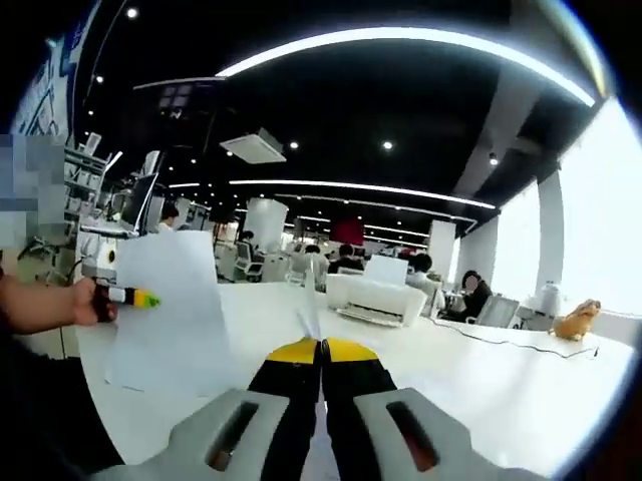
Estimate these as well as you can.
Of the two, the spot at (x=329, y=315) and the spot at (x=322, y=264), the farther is the spot at (x=322, y=264).
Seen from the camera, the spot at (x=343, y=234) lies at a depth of 3.31 m.
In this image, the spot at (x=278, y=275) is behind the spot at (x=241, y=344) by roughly 3.38 m.
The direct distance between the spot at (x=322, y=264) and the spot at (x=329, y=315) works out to 2.17 m.
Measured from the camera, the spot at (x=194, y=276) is 0.31 m away.
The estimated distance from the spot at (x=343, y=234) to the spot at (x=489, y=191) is 3.05 m.
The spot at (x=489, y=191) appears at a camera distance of 3.06 m.
